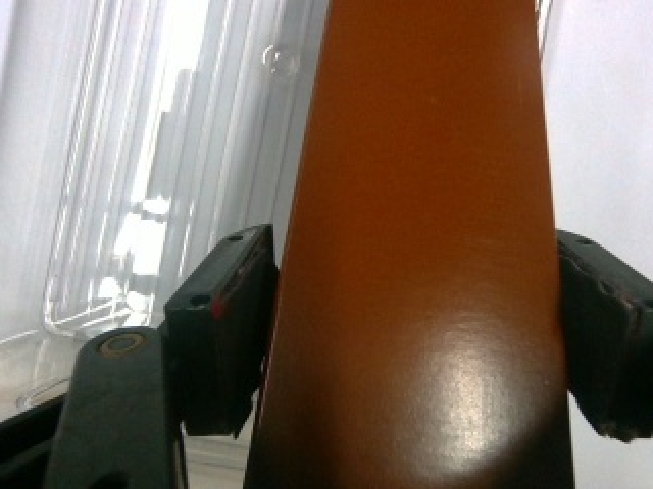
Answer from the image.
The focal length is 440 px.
- Depth to the tray @ (x=137, y=204), please. (Unit: centimetres) Round it.
- 19 centimetres
- Give the depth of pixel (x=607, y=408) relative to the camera. (Unit: centimetres) Round it.
- 7 centimetres
- What's the camera's distance to pixel (x=76, y=19)? (Unit: centimetres) Round it.
- 19 centimetres
- Report the depth value at pixel (x=405, y=382). (Unit: centimetres) Round it.
- 7 centimetres
